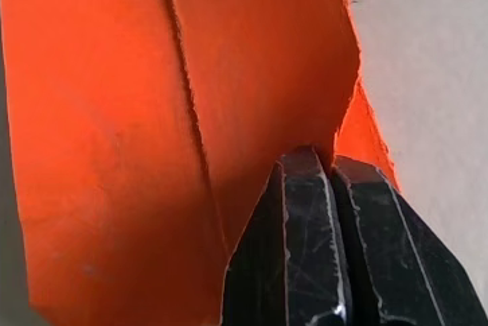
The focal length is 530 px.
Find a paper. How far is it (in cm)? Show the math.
Pixel: (180, 46)
Opposite edges: (10, 123), (353, 32)
Size in the image = √((353 − 10)² + (123 − 32)²) = 355 px
Physical size ≈ 7.3 cm
Depth = focal length × physical size / size in the image = 530 × 7.3 / 355 = 10.9 cm
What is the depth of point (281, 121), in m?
0.112
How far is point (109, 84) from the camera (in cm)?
11.2
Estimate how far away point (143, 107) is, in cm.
11.1
